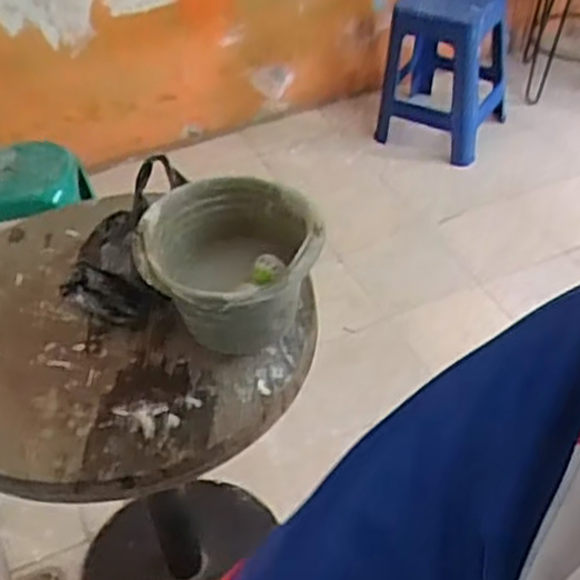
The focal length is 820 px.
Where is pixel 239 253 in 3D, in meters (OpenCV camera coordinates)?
(-0.071, -0.050, 1.177)

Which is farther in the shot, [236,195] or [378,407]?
[378,407]

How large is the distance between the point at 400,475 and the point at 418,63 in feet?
8.530

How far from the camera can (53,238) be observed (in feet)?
4.570

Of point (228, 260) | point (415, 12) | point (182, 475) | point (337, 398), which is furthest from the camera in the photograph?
point (415, 12)

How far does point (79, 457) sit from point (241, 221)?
39.1cm

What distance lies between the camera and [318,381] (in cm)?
194.9

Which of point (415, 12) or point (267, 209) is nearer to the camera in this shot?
point (267, 209)

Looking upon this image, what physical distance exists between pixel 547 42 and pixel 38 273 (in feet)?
6.635

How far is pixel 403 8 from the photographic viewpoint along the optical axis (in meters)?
2.599

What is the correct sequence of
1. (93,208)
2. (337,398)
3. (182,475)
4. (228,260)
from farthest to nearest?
(337,398)
(93,208)
(228,260)
(182,475)

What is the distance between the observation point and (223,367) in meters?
1.141

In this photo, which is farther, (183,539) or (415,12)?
(415,12)

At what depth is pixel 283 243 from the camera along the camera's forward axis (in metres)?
1.161

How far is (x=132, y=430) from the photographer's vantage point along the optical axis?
3.494ft

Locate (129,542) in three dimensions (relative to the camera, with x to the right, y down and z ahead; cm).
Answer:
(-35.3, 55.7, 180.5)

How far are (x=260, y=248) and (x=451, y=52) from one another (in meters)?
1.778

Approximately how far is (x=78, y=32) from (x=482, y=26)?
4.192ft

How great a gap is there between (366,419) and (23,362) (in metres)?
1.040

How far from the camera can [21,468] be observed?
3.416 ft

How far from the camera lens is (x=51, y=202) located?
2.073 meters

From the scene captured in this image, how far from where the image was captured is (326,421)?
1.930m

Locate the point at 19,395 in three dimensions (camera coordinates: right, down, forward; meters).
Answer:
(-0.364, 0.142, 1.126)
